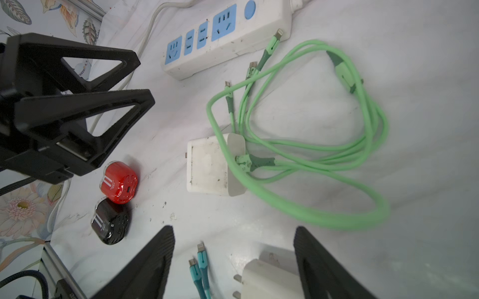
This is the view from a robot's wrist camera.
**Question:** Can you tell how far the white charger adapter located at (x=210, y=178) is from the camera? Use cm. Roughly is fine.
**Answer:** 16 centimetres

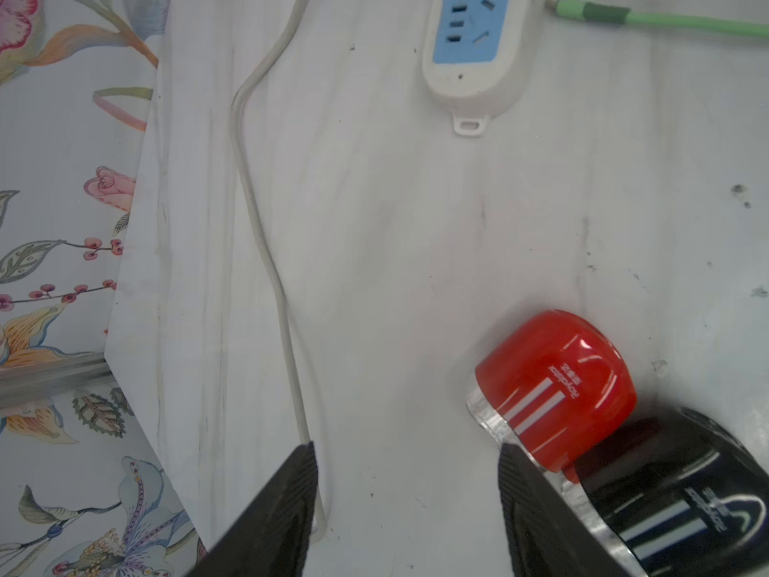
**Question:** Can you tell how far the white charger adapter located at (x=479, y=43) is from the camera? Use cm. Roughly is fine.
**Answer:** 15 centimetres

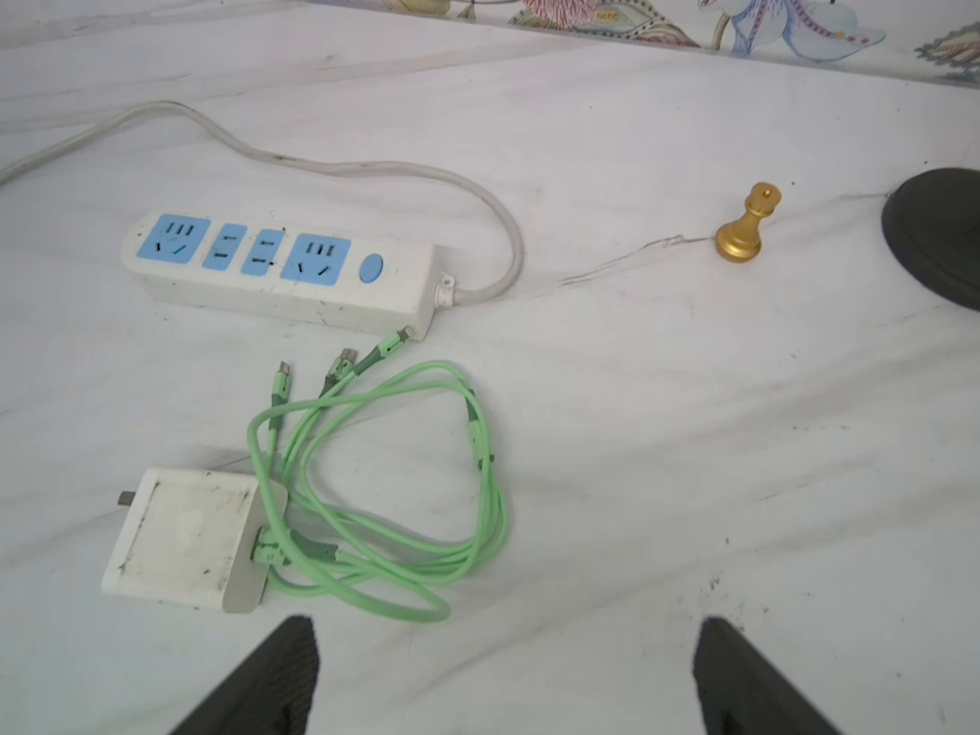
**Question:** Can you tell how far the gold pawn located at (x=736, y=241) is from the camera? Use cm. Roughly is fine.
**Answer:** 33 centimetres

